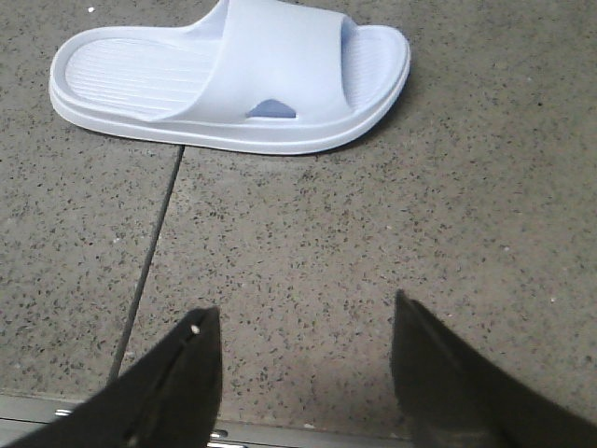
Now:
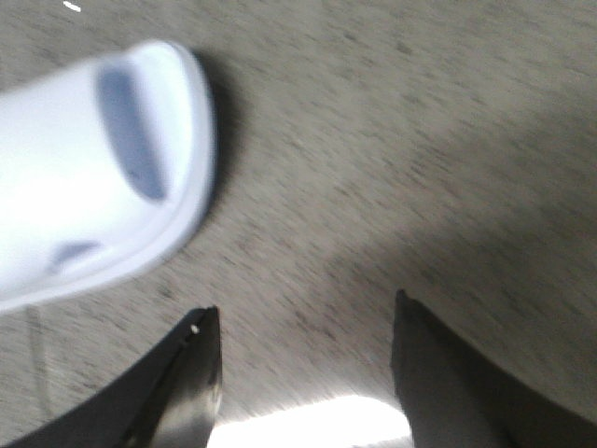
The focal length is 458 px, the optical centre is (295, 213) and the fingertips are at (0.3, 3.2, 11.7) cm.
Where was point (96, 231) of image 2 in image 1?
[301, 103]
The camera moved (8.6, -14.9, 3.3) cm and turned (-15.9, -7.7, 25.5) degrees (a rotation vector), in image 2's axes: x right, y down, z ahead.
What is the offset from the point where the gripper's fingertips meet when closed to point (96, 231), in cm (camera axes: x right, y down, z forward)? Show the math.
In image 1: (301, 103)
Lens distortion: small
Corrected for the turn = (301, 103) rotated by (15.9, 7.7, -25.5) degrees = (281, -46)
Disparity in y = -46 − 231 = -277 px
Pixels from centre = -46 − 213 = -259 px
Depth = (focal length × move down − pixels from centre × move ahead) / disparity = (458 × (-14.9) − (-259) × 3.3) / (-277) = (-6824.2 − (-854.7)) / (-277) = -5969.5 / (-277) = 21.6 cm
Right of the camera = (x − centre x) × depth / focal length = (96 − 295) × 21.6 / 458 = -9.4 cm
Down from the camera = (y − centre y) × depth / focal length = (231 − 213) × 21.6 / 458 = 0.8 cm
From the fingertips = (right, down, depth) − fingertips = (-9.4, 0.8, 21.6) − (0.3, 3.2, 11.7) = (-9.7, -2.4, 9.9) cm
Would the fingertips close on that exact spot? no
